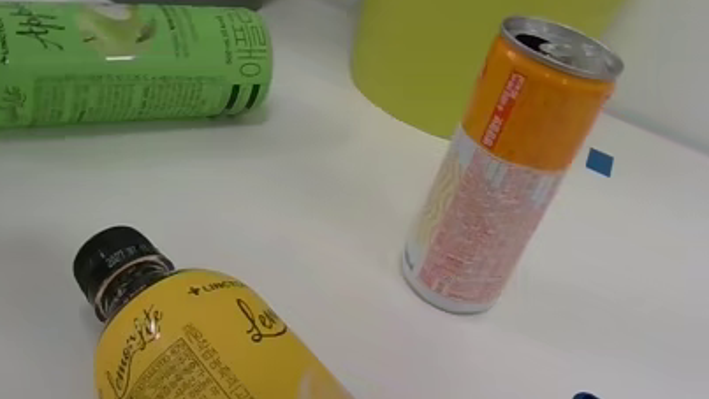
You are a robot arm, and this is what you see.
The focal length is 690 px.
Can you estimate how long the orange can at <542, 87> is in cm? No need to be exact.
14
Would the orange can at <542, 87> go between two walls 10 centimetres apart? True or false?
true
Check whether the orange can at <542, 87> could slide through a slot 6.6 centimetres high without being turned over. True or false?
false
